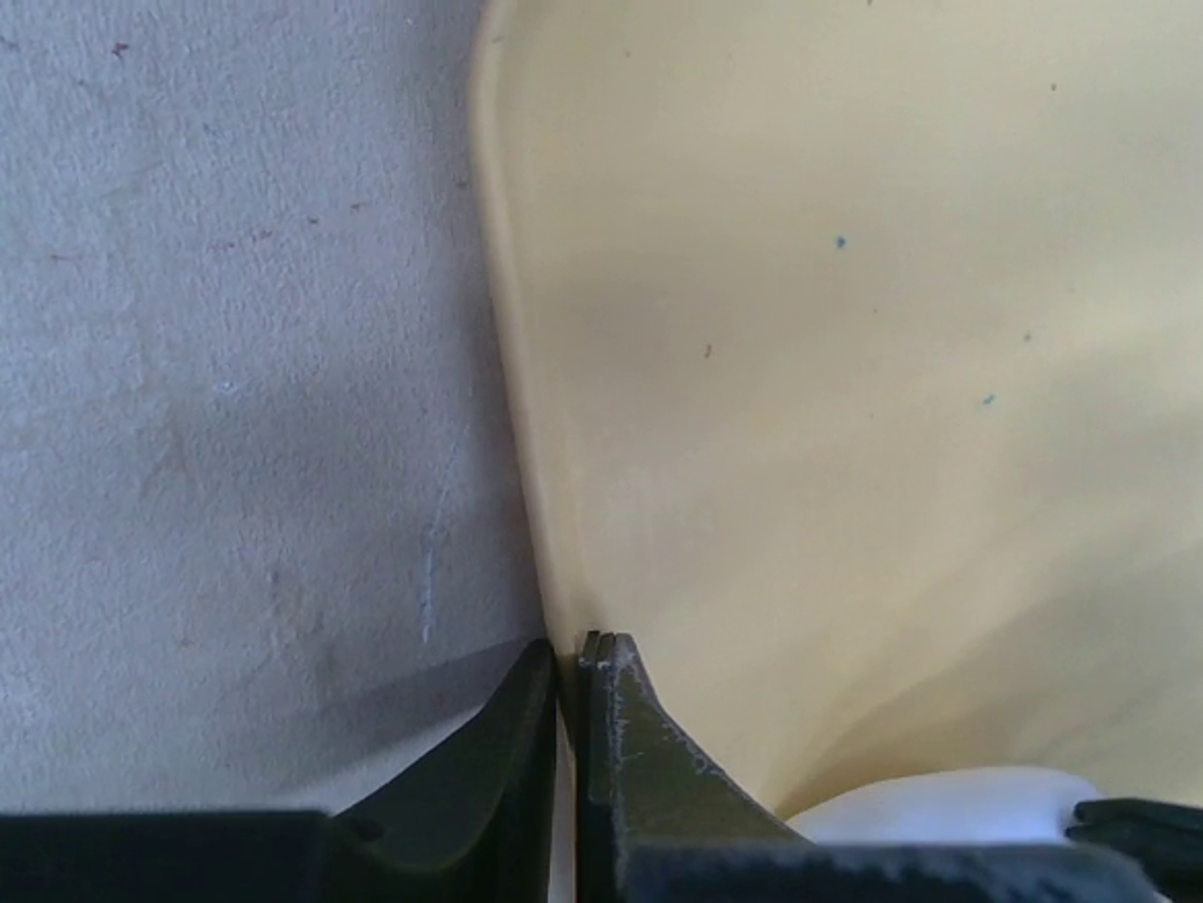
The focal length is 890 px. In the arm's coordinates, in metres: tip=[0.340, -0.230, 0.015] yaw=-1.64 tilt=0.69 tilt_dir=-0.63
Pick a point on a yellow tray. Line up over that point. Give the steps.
Yellow tray: at (954, 262)
Going straight down, the gripper lands at: (575, 638)
Error right in the image ~ 0.074 m
Error up in the image ~ 0.063 m
Image right, in the arm's axes = (cos(yaw), sin(yaw)) = (cos(-1.64), sin(-1.64)) = (-0.069, -0.998)
Image up, in the arm's axes = (-sin(yaw), cos(yaw)) = (0.998, -0.069)
Move = error right * image right + error up * image up = 0.074 * (-0.069, -0.998) + 0.063 * (0.998, -0.069) = (0.058, -0.078) m
New position = tip + move = (0.340, -0.230) + (0.058, -0.078) = (0.398, -0.308) m
Length of the move = sqrt(0.058**2 + (-0.078)**2) = 0.097 m
Lined up to begin with (within 0.02 m)? 0.097 >= 0.02, so no
